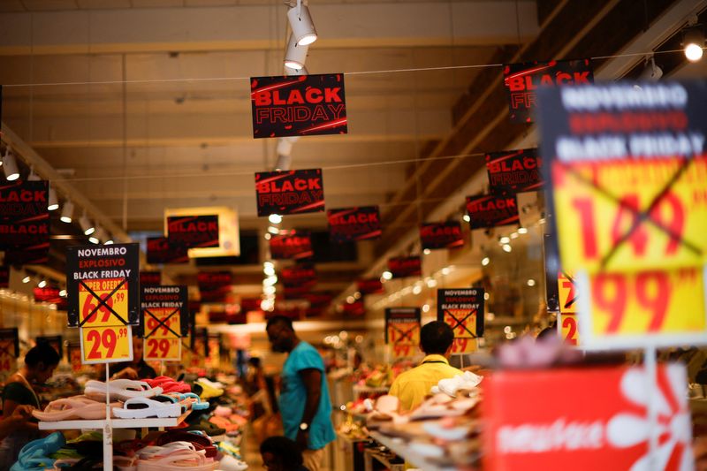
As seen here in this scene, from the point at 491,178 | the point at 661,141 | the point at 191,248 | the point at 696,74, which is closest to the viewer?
the point at 661,141

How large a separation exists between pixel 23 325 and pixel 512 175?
11533 millimetres

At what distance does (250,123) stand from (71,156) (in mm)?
4647

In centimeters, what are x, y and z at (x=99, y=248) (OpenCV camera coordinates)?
(-159, 8, 539)

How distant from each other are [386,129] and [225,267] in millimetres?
15516

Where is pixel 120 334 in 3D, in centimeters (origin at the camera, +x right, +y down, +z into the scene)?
(-142, 60, 526)

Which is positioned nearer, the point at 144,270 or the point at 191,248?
the point at 191,248

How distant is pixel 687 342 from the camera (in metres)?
2.74

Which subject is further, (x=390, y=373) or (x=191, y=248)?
(x=191, y=248)

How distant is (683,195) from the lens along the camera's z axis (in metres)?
2.73

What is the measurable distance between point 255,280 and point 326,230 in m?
8.19

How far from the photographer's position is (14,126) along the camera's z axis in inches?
579

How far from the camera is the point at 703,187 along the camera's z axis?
2746 millimetres

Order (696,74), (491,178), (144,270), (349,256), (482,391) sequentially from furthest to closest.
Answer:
(349,256) > (144,270) > (491,178) > (696,74) > (482,391)

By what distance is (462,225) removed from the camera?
53.4ft

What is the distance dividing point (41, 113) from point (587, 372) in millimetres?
13640

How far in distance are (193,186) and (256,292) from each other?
16.5 metres

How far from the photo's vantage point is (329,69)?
12805 millimetres

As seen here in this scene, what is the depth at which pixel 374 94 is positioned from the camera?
14.4 m

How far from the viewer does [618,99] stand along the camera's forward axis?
274cm

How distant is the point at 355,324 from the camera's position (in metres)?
41.3

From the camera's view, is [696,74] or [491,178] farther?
[491,178]

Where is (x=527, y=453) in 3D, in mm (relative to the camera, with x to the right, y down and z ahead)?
(499, 628, 2477)
